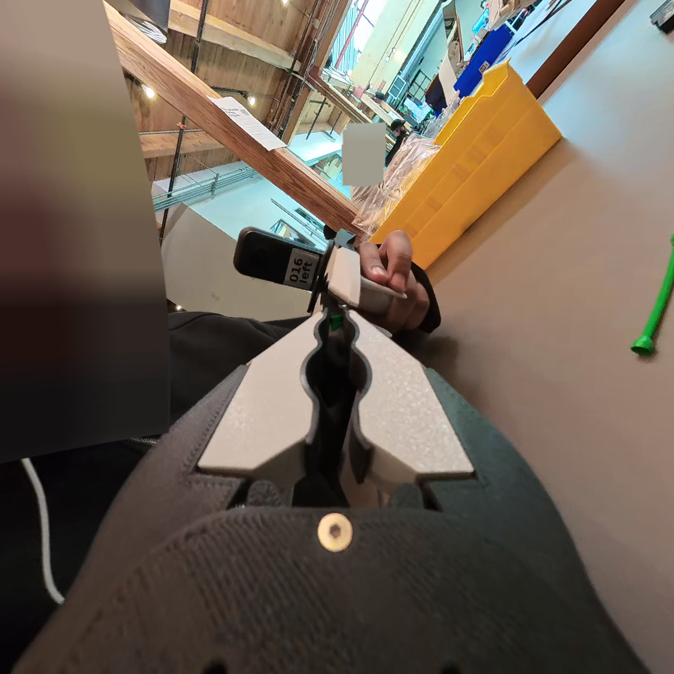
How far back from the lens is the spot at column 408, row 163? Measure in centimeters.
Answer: 51.7 centimeters from the camera.
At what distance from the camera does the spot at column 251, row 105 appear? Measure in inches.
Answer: Maybe 185.2 inches.
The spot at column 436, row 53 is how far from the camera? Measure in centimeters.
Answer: About 490.4 centimeters.
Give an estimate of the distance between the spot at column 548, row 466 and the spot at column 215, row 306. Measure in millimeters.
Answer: Straight line: 5074 millimeters.
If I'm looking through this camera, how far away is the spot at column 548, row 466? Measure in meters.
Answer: 0.133 meters from the camera.
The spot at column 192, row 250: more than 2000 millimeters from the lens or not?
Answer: yep
